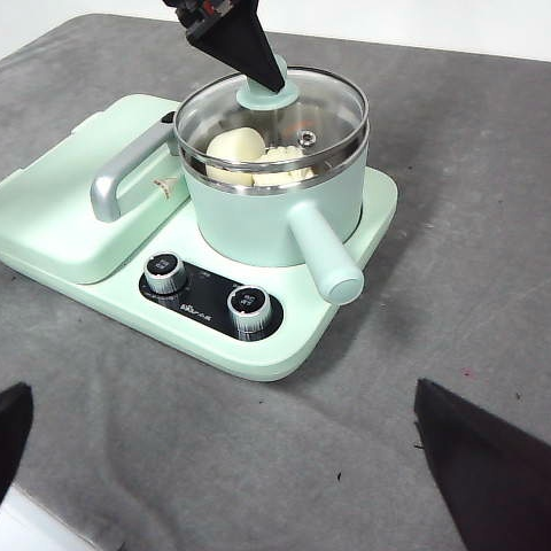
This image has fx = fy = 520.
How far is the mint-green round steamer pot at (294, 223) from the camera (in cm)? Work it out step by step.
Physical span ~ 14.2 cm
Opposite edges: (186, 181), (362, 187)
Apparent span = sqrt((362 - 186)**2 + (187 - 181)**2) = 176 px
Depth = focal length * physical span / apparent span = 520 * 14.2 / 176 = 42.0 cm
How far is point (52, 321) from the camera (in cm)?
50.7
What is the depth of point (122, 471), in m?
0.393
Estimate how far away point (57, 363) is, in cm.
47.1
